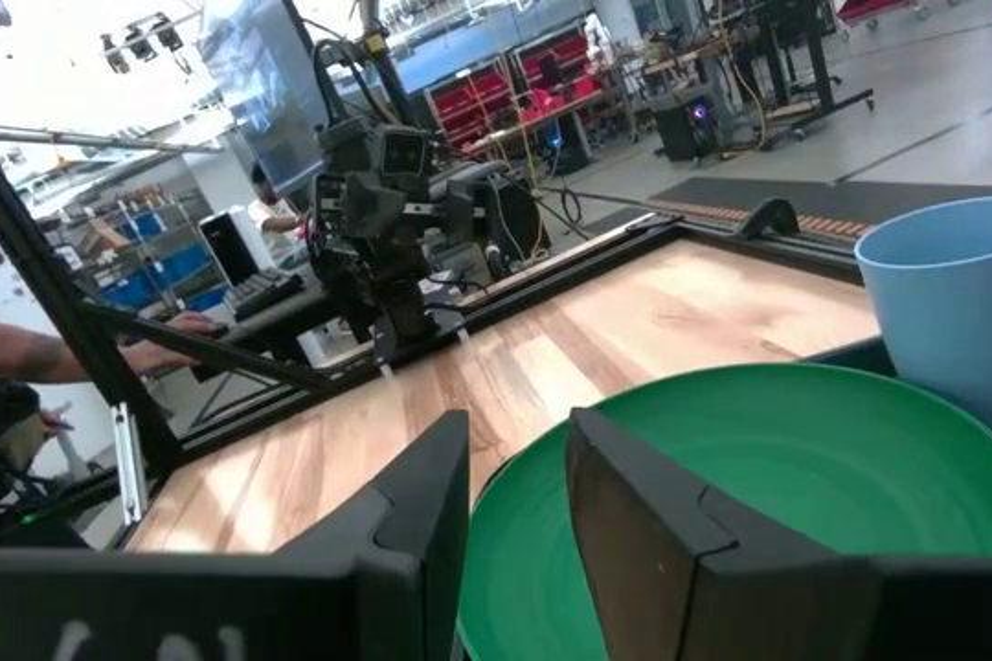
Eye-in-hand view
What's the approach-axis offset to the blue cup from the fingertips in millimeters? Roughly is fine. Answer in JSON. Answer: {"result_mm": 159}
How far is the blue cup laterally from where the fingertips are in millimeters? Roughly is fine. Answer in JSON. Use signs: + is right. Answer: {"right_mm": 227}
